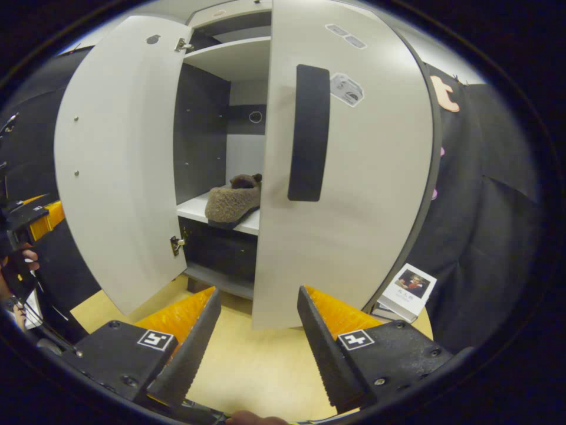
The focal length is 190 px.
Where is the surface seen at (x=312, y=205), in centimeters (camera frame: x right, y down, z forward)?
(3.7, -1.1, 23.8)

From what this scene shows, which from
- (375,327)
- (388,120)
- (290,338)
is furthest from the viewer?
(290,338)

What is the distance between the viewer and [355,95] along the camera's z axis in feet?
0.57

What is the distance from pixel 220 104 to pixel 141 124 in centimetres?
33.2

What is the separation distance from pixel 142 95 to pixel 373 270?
1.848ft

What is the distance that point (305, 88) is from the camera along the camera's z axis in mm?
127

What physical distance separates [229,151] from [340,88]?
505mm

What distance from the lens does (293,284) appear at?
0.981ft

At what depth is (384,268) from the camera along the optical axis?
0.30 m

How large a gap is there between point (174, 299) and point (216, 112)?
26.61 inches

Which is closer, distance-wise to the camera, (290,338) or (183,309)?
(183,309)

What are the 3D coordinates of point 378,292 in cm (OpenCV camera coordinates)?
(20.9, 18.5, 32.9)

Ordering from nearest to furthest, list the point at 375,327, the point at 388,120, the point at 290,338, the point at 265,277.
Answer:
the point at 375,327 < the point at 388,120 < the point at 265,277 < the point at 290,338

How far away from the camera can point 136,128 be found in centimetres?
23.3

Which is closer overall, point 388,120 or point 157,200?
point 388,120

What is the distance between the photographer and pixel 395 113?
0.18 metres

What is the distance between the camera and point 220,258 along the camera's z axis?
0.52 meters

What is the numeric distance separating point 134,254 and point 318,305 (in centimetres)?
36.0

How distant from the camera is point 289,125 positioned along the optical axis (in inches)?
7.61

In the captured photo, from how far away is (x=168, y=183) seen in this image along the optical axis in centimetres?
35.3

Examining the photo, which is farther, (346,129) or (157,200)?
(157,200)

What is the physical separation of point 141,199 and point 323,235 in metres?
0.33

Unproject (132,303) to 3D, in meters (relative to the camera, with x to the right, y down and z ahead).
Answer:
(-0.318, 0.228, 0.265)
